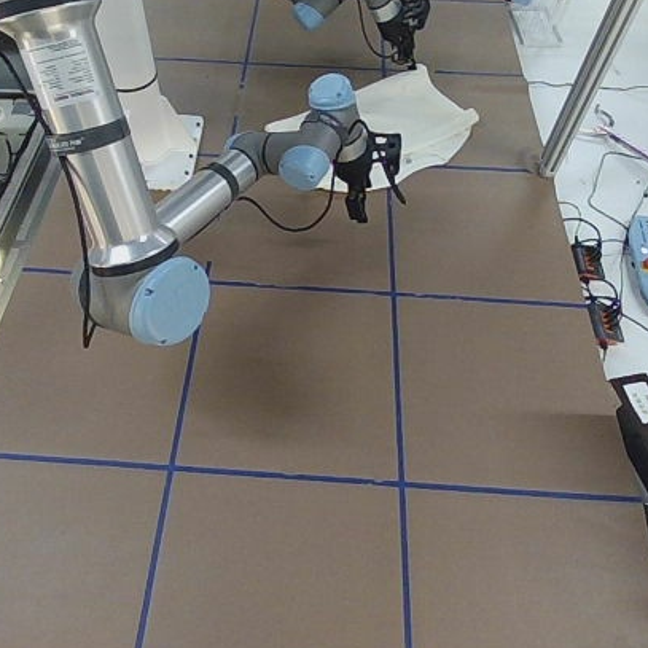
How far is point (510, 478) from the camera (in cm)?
101.1
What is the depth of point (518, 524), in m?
0.968
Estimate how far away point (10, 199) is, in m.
2.391
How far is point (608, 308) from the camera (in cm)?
127.8
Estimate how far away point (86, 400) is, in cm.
109.2
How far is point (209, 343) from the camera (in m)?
1.166
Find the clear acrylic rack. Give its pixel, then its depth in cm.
(538, 23), 198.3 cm
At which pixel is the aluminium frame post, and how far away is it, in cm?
(607, 39), 113.9 cm
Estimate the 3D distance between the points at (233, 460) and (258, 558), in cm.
16.6
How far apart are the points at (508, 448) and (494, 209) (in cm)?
59.2
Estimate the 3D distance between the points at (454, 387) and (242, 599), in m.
0.527
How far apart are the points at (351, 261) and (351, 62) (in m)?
0.747
